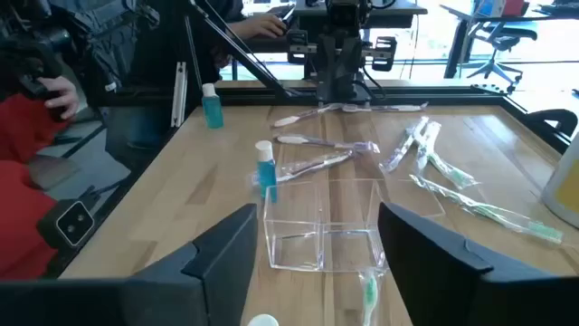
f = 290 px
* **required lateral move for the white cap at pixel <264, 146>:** Left.
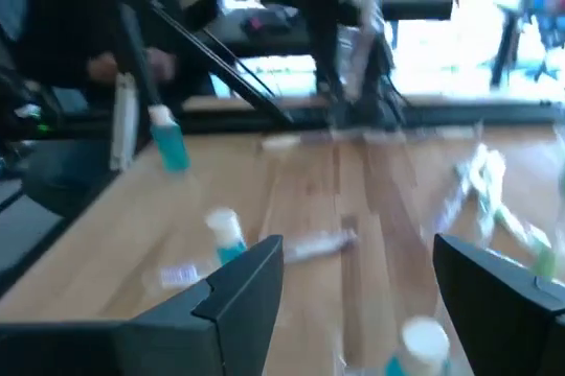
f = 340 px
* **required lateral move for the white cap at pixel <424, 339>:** Right.
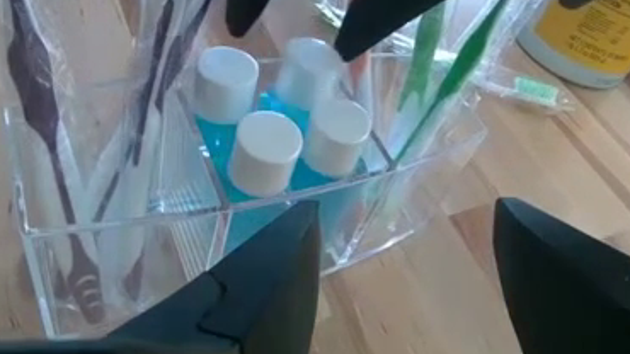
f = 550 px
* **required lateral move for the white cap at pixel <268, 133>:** Left.
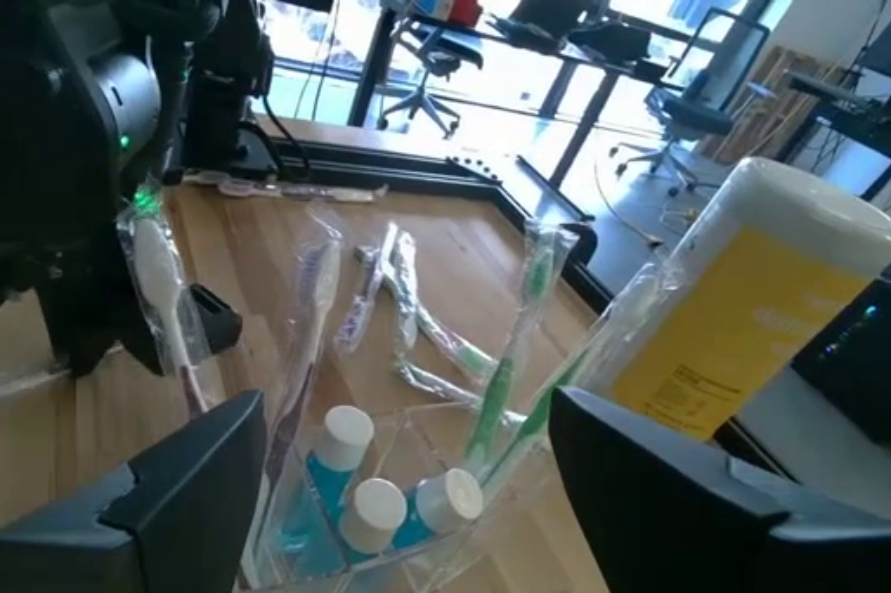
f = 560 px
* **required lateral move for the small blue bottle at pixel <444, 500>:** Right.
